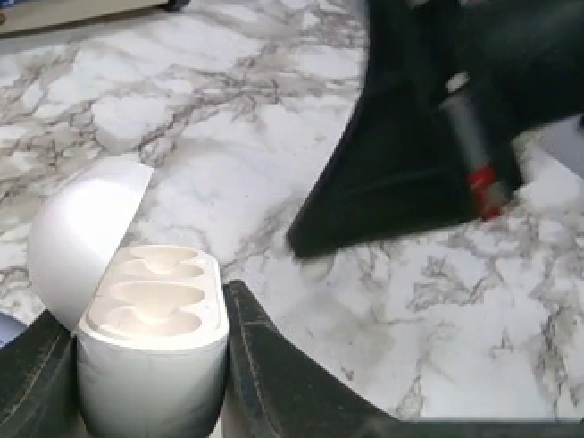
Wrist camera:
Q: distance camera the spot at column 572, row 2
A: About 10.1 inches
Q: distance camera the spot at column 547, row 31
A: About 10.1 inches
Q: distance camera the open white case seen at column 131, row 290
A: About 4.3 inches
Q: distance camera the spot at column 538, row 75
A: About 10.3 inches
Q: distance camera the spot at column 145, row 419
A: About 3.9 inches
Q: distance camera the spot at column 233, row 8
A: About 26.1 inches
